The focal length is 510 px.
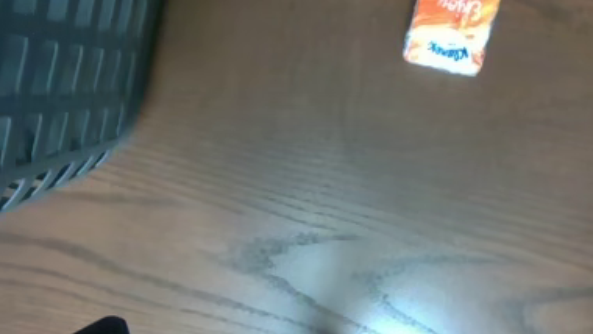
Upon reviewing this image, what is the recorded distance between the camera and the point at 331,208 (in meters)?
0.39

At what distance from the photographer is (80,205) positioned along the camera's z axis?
1.413ft

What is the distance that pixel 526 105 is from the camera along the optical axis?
0.35 m

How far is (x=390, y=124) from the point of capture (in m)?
0.37

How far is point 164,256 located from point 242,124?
0.410 feet

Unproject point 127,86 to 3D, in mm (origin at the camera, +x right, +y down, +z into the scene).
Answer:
(-112, -54, 362)

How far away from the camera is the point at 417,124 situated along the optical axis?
0.37 meters

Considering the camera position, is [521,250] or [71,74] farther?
[521,250]

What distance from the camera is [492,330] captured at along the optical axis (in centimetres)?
37.8

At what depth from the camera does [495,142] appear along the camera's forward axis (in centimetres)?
35.9

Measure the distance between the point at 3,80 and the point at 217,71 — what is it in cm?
17.8

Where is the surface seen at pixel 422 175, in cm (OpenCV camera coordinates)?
(9.5, 0.6, 37.3)

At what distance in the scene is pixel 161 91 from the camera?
404 mm

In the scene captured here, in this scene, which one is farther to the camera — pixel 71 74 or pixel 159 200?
pixel 159 200

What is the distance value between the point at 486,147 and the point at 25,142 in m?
0.29

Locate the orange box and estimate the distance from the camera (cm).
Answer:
[458,8], 32.3 cm

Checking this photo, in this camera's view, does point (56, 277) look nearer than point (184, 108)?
No

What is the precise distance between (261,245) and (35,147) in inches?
7.22
